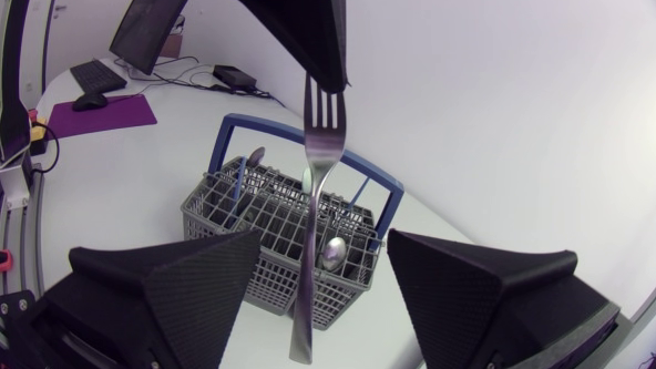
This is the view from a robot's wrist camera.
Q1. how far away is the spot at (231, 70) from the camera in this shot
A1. Estimated at 41.9 inches.

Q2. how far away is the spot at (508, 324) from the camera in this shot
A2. Estimated at 1.4 inches.

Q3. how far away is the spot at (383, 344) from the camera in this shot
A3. Estimated at 12.2 inches.

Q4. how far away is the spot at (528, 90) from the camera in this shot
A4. Estimated at 18.9 inches.

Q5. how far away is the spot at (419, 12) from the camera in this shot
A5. Estimated at 23.8 inches.

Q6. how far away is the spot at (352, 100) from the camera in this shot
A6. Estimated at 32.5 inches.

